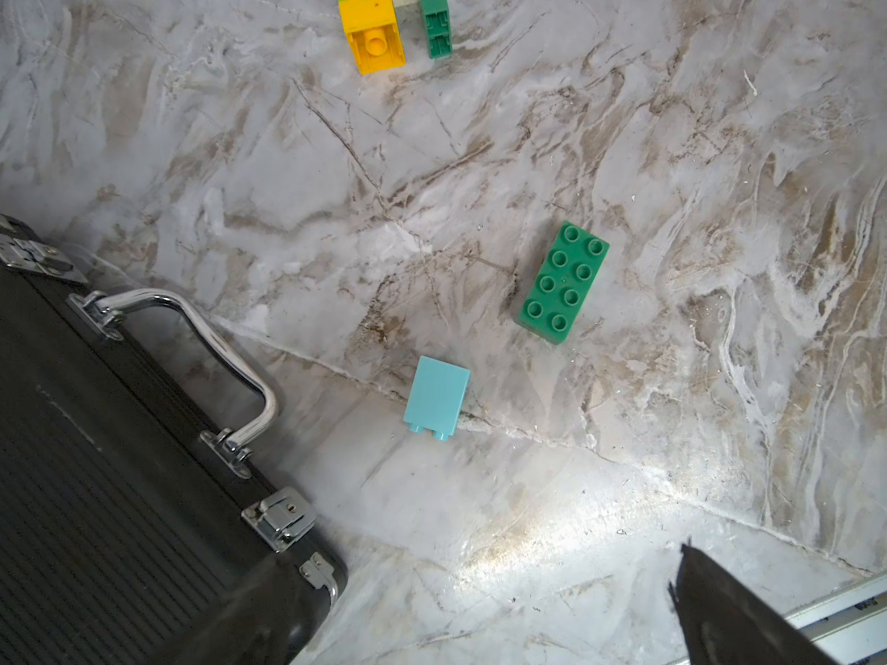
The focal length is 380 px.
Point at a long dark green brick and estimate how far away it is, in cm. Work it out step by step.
Position in the image: (564, 282)
Edge pixels: (537, 335), (587, 232)
Size in the image = √((587 − 537)² + (335 − 232)²) = 114 px
True size ≈ 6.6 cm
Distance = focal length × true size / size in the image = 380 × 6.6 / 114 = 22.0 cm
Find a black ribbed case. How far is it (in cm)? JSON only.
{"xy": [64, 471], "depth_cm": 17.5}
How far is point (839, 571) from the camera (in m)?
0.240
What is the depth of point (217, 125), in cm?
25.4
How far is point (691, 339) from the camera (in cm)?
24.9
